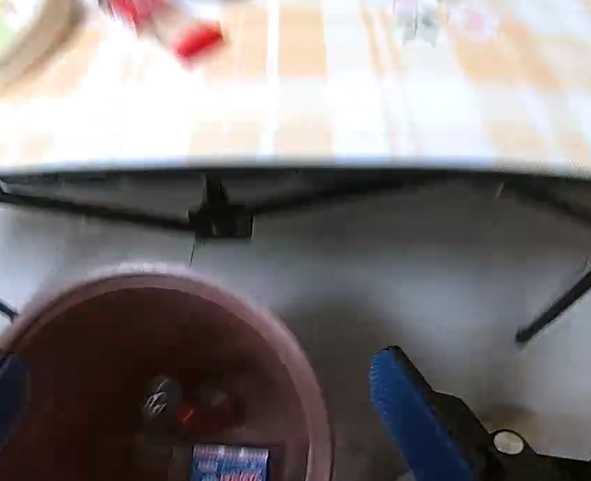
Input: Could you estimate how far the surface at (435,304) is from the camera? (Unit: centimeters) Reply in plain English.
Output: Roughly 62.5 cm.
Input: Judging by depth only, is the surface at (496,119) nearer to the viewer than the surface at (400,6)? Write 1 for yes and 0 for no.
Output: 1
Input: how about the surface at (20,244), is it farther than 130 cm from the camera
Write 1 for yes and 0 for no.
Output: 0
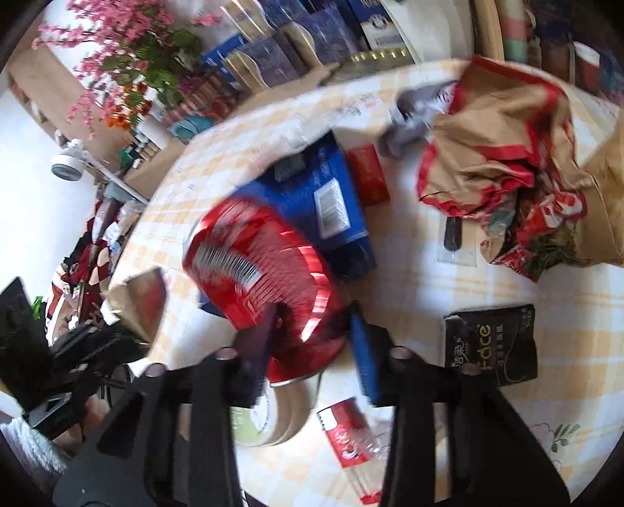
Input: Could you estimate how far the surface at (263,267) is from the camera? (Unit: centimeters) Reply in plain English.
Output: Roughly 12.3 cm.
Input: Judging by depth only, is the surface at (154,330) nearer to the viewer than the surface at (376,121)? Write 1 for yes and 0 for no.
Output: 1
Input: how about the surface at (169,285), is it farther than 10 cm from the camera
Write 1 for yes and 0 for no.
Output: 1
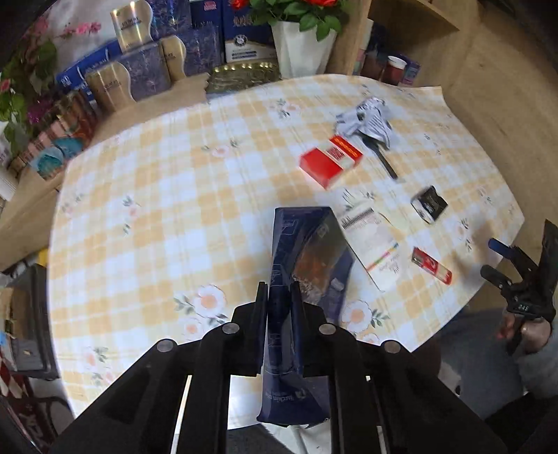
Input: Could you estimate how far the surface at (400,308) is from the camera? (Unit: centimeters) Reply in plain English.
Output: Roughly 23.0 cm.
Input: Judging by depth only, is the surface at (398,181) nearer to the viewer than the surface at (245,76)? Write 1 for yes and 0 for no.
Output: 1
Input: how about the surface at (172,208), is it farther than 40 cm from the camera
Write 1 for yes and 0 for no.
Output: 0
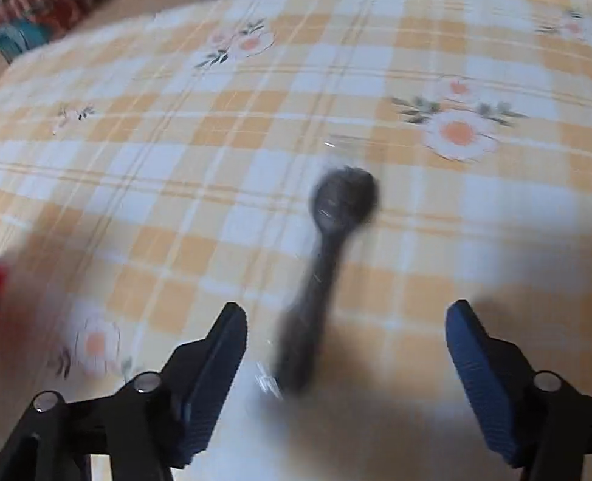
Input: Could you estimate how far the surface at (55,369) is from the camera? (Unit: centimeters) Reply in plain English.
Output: Roughly 15.7 cm.
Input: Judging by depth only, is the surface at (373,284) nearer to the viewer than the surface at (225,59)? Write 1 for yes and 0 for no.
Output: 1
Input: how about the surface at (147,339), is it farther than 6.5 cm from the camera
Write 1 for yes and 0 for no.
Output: 1
